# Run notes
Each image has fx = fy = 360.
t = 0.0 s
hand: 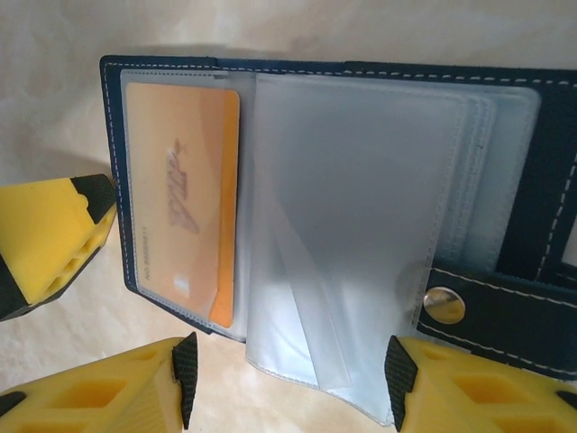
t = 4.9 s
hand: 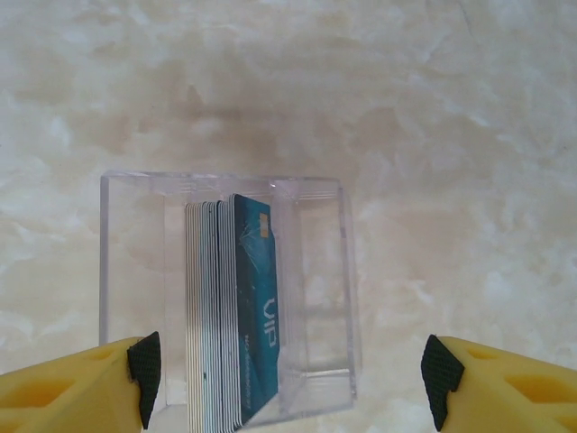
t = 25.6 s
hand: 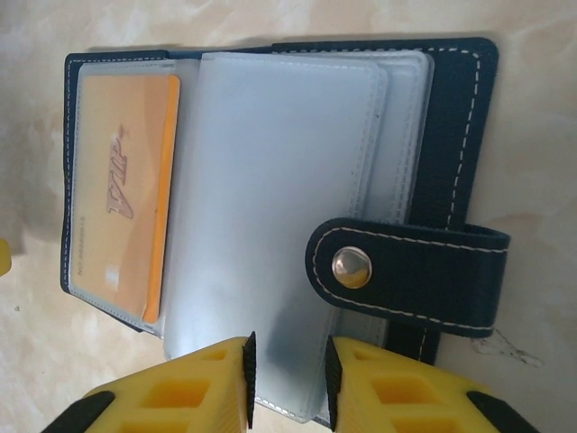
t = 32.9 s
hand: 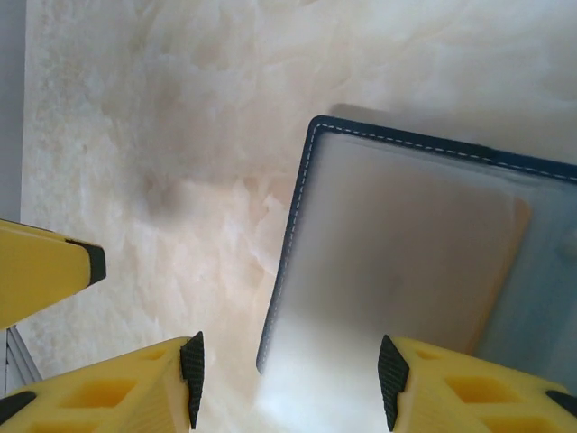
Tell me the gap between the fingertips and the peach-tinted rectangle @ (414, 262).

45 millimetres.

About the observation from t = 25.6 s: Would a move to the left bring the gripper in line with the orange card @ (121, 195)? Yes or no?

Yes.

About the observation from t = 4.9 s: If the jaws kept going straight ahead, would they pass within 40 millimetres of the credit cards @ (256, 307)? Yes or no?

Yes.

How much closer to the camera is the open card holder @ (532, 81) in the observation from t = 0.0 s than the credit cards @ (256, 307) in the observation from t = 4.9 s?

71 millimetres.

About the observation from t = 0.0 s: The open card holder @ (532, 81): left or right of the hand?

Right.

